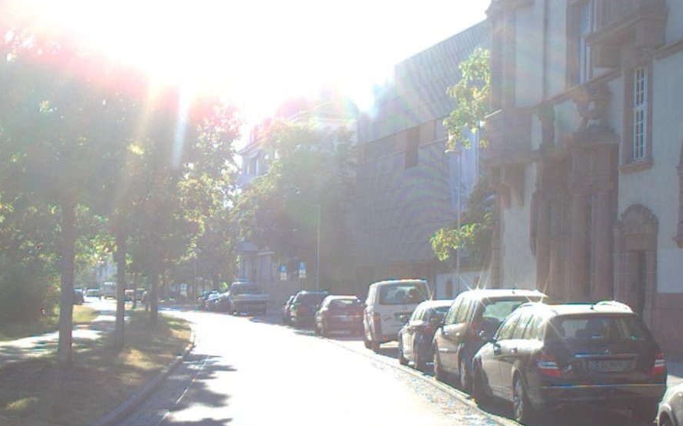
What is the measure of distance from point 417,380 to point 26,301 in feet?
87.4

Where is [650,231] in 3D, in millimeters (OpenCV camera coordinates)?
(7088, 404, 28700)

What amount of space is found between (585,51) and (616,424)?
20808 millimetres

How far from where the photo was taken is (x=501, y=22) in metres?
38.9

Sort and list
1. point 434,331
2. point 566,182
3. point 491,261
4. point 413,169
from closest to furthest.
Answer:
1. point 434,331
2. point 566,182
3. point 491,261
4. point 413,169

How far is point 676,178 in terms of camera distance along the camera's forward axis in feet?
91.0

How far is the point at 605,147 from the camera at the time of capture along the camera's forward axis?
3116 centimetres

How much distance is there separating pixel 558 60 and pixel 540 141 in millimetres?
2454

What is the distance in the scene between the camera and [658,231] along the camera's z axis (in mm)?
28517

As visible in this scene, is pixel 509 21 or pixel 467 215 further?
pixel 467 215

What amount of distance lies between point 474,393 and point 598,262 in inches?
474

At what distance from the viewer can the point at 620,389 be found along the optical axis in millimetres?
14801

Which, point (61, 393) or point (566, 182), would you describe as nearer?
point (61, 393)

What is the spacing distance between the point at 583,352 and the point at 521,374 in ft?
3.26

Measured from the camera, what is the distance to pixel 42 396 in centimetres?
1570

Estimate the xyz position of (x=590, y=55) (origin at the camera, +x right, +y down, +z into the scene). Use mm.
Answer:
(6533, -3933, 33053)

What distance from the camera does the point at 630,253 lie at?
30329 mm

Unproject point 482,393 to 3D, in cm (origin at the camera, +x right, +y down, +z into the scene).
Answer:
(209, 253, 1834)

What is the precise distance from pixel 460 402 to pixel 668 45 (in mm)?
12408

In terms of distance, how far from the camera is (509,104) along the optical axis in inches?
1500

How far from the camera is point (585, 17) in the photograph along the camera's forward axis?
34.4 m

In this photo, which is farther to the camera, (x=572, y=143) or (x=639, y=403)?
(x=572, y=143)

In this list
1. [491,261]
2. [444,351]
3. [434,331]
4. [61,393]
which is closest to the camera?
[61,393]
